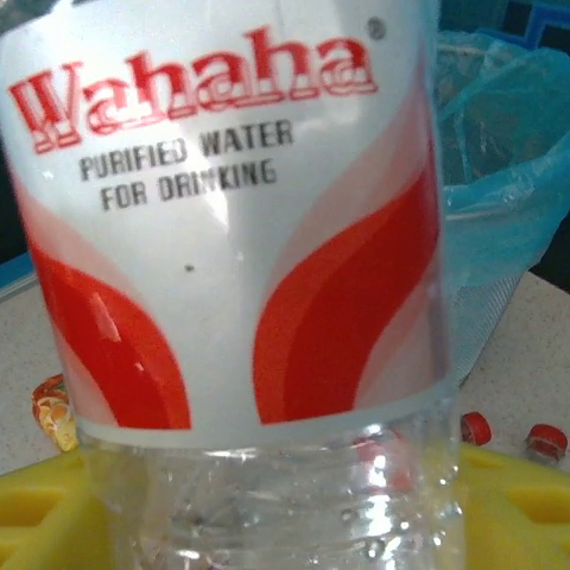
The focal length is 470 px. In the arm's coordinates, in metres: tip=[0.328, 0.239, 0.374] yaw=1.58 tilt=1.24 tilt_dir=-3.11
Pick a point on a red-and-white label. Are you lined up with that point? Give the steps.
Red-and-white label: pixel (228, 214)
Where the gripper would land if lowered vertically: (282, 462)
Offset right in the image ≈ -0.001 m
Offset up in the image ≈ 0.000 m
Image right, in the arm's axes = (cos(yaw), sin(yaw)) = (cos(1.58), sin(1.58)) = (-0.009, 1.000)
Image up, in the arm's axes = (-sin(yaw), cos(yaw)) = (-1.000, -0.009)
Move = offset right × image right + offset up × image up = -0.001 × (-0.009, 1.000) + 0.000 × (-1.000, -0.009) = (0.000, -0.001) m
New position = tip + move = (0.328, 0.239) + (0.000, -0.001) = (0.328, 0.238) m
Distance to move = √(0.000² + (-0.001)²) = 0.001 m
Lined up (within 0.02 m)? 0.001 < 0.02, so yes
